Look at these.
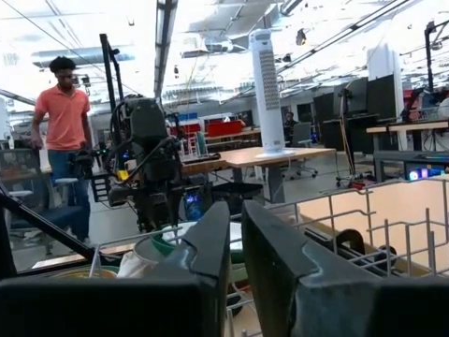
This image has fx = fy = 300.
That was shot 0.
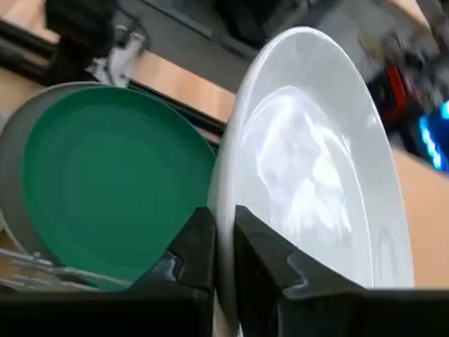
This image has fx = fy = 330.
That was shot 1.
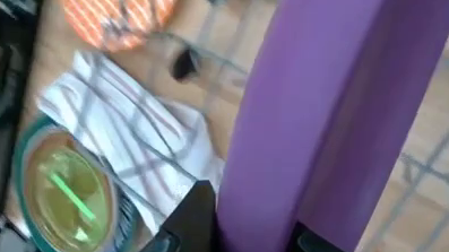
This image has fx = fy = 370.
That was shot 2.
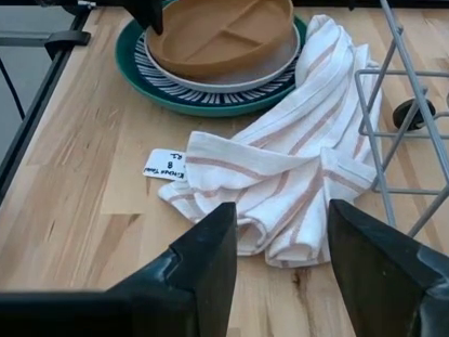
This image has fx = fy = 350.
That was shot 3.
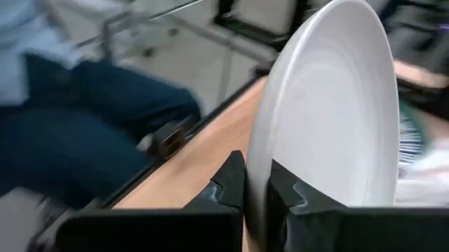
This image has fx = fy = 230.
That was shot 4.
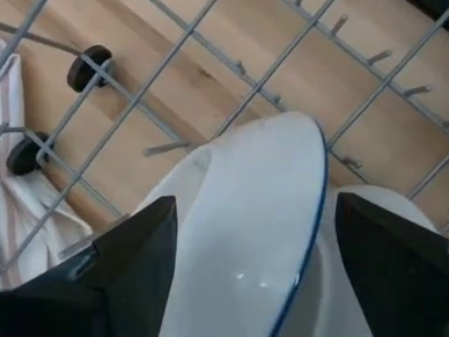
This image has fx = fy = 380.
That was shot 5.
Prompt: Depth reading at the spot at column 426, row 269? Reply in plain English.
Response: Relative to the camera, the spot at column 426, row 269 sits at a depth of 0.2 feet.

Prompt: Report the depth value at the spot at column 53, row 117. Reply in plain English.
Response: The spot at column 53, row 117 appears at a camera distance of 1.1 feet.

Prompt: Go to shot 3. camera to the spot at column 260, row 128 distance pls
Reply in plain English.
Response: The spot at column 260, row 128 is at a depth of 1.1 feet.

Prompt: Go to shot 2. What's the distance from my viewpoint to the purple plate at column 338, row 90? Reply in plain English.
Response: The distance between the camera and the purple plate at column 338, row 90 comes out to 0.2 feet.

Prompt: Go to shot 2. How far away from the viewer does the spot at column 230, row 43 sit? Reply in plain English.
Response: The photo places the spot at column 230, row 43 at a depth of 1.4 feet.

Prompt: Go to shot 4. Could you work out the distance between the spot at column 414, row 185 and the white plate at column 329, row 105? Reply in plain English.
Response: The distance separating the spot at column 414, row 185 and the white plate at column 329, row 105 is roughly 0.9 feet.

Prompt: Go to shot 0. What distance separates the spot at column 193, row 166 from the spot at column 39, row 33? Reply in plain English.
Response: The spot at column 193, row 166 and the spot at column 39, row 33 are 13.5 feet apart.

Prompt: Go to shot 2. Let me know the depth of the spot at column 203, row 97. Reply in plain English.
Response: The spot at column 203, row 97 appears at a camera distance of 1.4 feet.

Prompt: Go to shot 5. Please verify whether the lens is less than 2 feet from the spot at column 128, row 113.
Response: Yes.

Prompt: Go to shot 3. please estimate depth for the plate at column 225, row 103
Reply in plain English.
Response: The plate at column 225, row 103 appears at a camera distance of 1.2 feet.

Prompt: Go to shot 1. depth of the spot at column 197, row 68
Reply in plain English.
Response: From the lens, the spot at column 197, row 68 is about 6.8 feet away.

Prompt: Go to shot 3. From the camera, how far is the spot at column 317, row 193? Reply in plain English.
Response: Looking through the camera, the spot at column 317, row 193 is about 1.0 feet away.

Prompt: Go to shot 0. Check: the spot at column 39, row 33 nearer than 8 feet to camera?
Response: No.

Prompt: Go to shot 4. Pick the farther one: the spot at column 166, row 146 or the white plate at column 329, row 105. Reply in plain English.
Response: Of the pair the spot at column 166, row 146 and the white plate at column 329, row 105, the one farther out is the spot at column 166, row 146.

